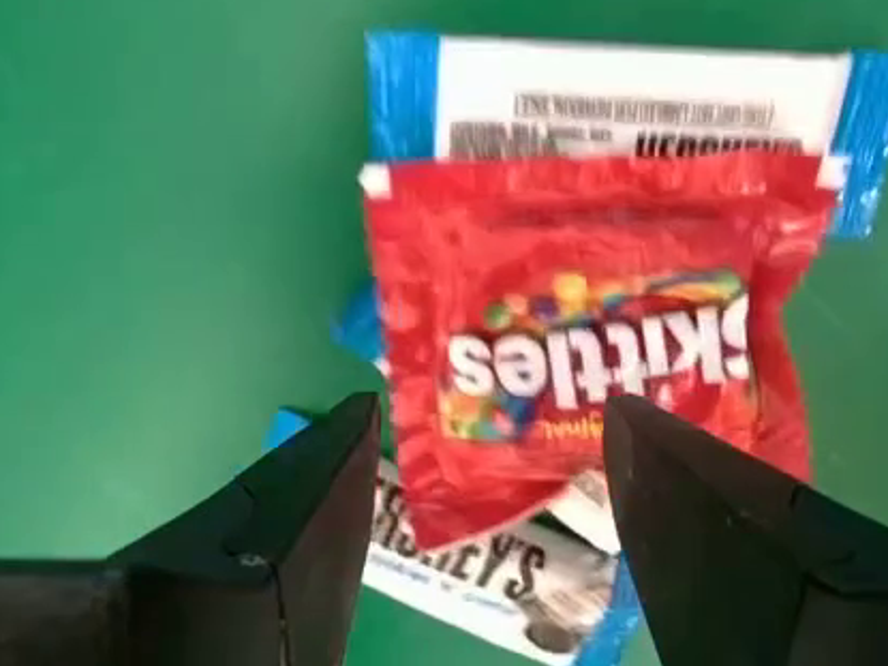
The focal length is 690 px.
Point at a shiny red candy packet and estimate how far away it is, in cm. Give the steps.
Location: (585, 277)
Edge pixels: (387, 358), (779, 317)
Size in the image = √((779 − 387)² + (358 − 317)²) = 394 px
Real size ≈ 8.0 cm
Depth = focal length × real size / size in the image = 690 × 8.0 / 394 = 14.0 cm
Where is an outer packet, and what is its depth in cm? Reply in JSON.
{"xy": [529, 566], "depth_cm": 16.4}
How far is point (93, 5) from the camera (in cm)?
13.2
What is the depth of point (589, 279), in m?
0.138
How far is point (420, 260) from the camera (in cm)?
13.9
